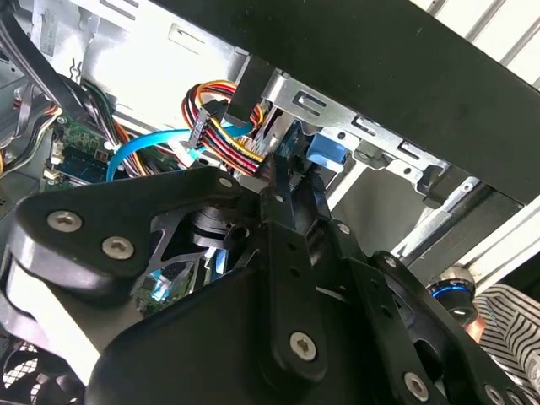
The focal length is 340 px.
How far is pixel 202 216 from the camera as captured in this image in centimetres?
10.4

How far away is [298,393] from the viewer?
0.060 meters

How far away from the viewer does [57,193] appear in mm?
73

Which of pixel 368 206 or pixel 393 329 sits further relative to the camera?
pixel 368 206

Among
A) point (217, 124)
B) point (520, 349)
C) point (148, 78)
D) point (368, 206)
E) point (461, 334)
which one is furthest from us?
point (520, 349)

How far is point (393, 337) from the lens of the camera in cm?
7.6

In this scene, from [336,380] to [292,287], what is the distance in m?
0.021

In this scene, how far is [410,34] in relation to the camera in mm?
102

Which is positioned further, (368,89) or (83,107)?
(83,107)

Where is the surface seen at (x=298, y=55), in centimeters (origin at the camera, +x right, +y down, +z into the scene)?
(1.0, -4.6, 10.6)

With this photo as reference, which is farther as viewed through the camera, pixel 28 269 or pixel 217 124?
pixel 217 124

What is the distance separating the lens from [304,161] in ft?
0.512

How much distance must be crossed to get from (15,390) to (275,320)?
14.46 inches

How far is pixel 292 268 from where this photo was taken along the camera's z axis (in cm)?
8.3

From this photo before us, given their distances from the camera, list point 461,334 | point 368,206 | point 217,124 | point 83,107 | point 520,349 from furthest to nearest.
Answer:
point 520,349 > point 368,206 > point 83,107 > point 217,124 > point 461,334

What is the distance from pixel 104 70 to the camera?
28.0cm

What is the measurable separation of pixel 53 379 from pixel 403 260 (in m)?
0.349

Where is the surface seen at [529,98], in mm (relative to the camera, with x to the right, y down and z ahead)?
(90, -36, 114)

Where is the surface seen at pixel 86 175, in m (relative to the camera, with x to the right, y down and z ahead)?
(-0.159, -0.022, 0.291)

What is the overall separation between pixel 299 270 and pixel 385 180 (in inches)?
6.80

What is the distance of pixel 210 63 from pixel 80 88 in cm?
12.7

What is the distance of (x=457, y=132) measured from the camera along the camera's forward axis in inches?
4.79

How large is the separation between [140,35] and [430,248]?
149 mm
